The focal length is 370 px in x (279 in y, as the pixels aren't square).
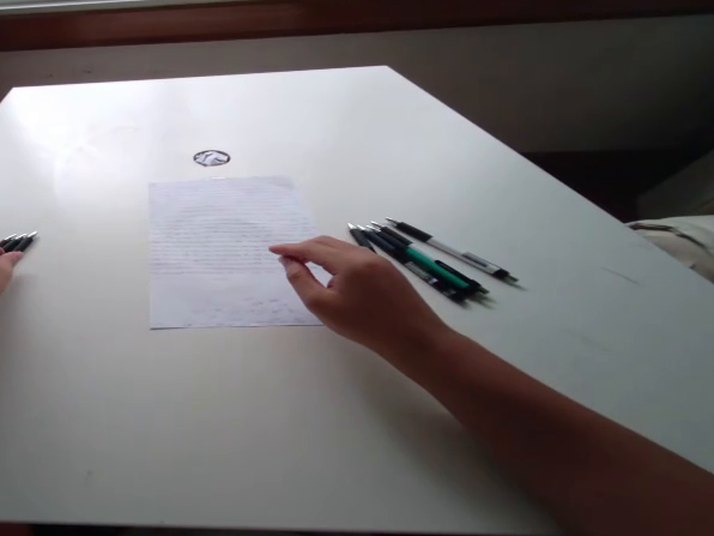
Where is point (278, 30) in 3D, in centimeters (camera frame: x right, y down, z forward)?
(-19.2, -103.9, 119.2)

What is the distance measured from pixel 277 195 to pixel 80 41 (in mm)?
1198

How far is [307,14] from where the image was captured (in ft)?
3.768

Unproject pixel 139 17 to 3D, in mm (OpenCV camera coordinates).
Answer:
(-570, -1037, 914)

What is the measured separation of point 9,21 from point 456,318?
1498 millimetres

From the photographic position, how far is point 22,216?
0.370 meters

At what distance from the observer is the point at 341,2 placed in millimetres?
1144

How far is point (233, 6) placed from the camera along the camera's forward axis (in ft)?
3.337

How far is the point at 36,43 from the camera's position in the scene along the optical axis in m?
0.838

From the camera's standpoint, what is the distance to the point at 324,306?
12.97 inches

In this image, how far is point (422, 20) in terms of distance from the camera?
129.9 centimetres

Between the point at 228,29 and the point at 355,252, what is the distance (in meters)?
1.310

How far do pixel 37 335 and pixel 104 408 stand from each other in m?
0.110

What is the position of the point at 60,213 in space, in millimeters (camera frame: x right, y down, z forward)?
(-360, -87, 393)

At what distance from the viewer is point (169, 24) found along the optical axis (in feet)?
3.243

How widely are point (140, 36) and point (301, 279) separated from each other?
1352 mm

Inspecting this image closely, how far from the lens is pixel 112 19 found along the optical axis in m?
0.877
